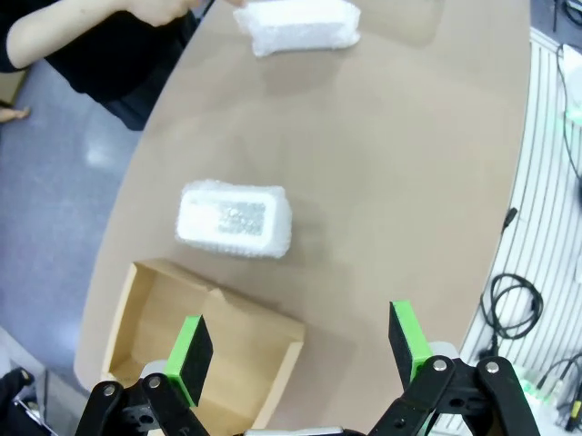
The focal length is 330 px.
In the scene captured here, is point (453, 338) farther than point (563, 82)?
No

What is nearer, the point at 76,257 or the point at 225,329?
the point at 225,329

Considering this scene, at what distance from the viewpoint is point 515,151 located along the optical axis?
17.84 inches

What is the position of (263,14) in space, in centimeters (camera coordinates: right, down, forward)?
(-4.6, -30.4, 41.3)

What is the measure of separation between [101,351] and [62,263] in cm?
138.8

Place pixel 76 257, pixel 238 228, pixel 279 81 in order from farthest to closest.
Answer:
pixel 76 257
pixel 279 81
pixel 238 228

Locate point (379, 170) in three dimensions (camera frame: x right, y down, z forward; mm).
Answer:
(124, -78, 468)

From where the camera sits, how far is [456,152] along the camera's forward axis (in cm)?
46.1

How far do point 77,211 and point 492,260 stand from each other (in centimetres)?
182.8

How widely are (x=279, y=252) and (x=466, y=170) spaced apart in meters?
0.31

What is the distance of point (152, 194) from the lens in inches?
19.30

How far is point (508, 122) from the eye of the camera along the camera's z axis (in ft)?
1.50

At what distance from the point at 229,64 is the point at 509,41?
524 mm

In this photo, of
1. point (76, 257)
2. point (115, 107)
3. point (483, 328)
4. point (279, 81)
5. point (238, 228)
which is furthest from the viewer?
point (76, 257)

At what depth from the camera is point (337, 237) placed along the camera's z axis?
1.529 ft

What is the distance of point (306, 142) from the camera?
0.48 meters

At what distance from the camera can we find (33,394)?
1433 millimetres

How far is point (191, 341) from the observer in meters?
0.12

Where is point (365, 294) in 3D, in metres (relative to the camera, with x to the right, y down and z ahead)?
(0.100, 0.102, 0.458)

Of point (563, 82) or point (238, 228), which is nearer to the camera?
point (238, 228)

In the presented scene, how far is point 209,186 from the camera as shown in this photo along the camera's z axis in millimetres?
426

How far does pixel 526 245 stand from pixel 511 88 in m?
0.32

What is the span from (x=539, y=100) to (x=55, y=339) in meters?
2.35
